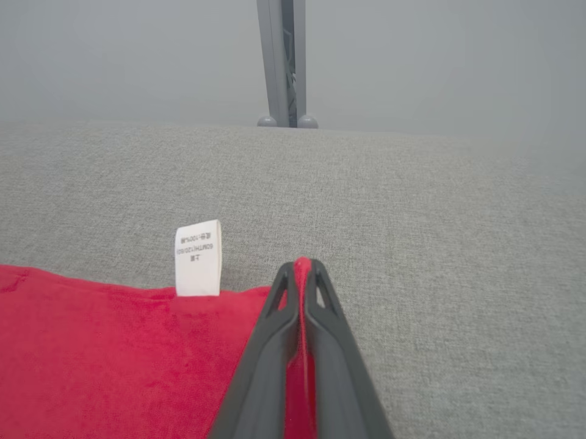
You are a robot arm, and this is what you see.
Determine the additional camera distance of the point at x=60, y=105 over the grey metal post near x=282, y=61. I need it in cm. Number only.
10
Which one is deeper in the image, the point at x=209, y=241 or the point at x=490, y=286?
point at x=490, y=286
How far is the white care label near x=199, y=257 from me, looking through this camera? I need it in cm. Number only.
13
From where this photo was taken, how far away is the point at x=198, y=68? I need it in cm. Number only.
54
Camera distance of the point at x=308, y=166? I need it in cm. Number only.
23
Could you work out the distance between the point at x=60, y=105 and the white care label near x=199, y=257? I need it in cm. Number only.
69
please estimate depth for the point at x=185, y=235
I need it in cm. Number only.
13
